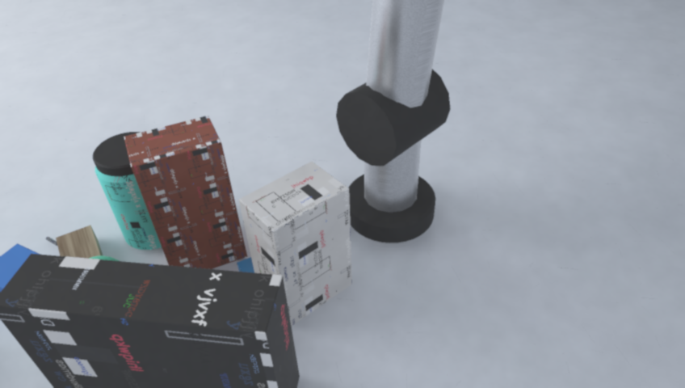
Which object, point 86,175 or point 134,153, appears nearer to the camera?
point 134,153

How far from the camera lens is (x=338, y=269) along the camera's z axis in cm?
59.0

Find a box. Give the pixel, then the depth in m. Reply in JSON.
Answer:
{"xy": [188, 193], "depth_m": 0.569}

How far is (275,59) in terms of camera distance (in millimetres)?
1082

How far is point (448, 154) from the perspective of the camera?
0.814m

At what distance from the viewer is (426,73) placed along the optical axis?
548 millimetres

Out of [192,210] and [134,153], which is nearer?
[134,153]

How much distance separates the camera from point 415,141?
59.3 cm

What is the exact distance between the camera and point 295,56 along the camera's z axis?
108.8 cm

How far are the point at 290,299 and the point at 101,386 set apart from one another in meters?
0.196

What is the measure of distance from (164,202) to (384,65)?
27.7cm

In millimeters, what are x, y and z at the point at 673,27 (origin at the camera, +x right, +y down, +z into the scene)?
(722, -364, 1133)

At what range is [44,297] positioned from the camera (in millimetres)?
422

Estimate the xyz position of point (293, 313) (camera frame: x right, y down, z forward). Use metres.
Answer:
(-0.054, 0.131, 0.573)

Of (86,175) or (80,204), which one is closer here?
(80,204)

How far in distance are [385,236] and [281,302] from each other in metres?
0.255

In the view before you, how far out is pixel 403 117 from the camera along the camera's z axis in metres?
0.559

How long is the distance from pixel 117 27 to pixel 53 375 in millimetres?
980
